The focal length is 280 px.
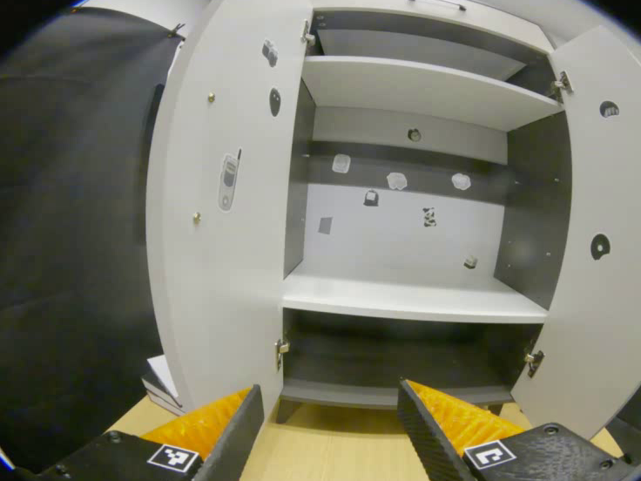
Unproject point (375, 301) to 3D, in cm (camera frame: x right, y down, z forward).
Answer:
(8.6, 10.5, 41.5)

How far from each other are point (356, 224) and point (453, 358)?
0.412 metres

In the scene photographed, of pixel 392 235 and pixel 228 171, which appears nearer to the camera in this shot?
pixel 228 171

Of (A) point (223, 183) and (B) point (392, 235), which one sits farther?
(B) point (392, 235)

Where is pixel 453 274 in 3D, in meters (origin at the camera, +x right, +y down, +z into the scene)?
(0.332, 0.089, 0.635)

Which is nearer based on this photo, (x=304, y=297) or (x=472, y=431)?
(x=472, y=431)

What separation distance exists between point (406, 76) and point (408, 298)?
440 mm

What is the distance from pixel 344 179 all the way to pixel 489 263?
17.21 inches

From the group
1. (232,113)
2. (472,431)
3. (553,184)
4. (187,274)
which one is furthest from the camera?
(553,184)

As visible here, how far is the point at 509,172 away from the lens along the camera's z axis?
554mm

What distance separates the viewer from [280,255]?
0.371 meters

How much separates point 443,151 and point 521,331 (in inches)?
18.89

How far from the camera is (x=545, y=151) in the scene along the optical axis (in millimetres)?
392

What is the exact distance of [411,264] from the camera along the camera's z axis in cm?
64.5

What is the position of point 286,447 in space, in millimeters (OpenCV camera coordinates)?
(-70, 425, 373)

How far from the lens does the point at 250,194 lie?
10.06 inches

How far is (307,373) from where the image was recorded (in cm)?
46.3

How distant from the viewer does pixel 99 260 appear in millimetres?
649

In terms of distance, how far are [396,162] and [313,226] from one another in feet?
0.846

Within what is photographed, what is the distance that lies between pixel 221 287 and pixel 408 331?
53.7 centimetres

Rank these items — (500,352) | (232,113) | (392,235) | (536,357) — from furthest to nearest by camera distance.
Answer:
(392,235) → (500,352) → (536,357) → (232,113)

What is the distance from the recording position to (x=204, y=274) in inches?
7.19

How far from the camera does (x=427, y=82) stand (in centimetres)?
39.8
